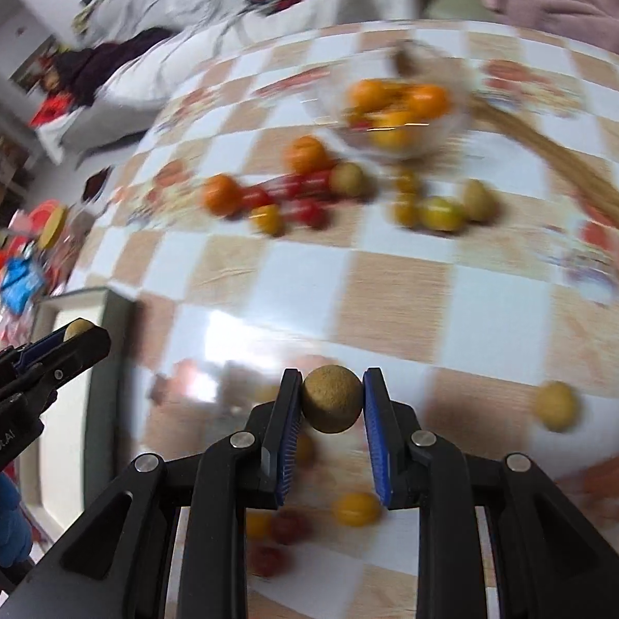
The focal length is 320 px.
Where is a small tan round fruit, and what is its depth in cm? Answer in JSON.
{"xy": [333, 390], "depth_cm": 10.8}
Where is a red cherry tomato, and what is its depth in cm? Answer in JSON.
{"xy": [255, 196], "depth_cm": 23.4}
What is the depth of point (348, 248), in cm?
21.3
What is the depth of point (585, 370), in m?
0.139
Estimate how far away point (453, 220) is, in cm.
18.2
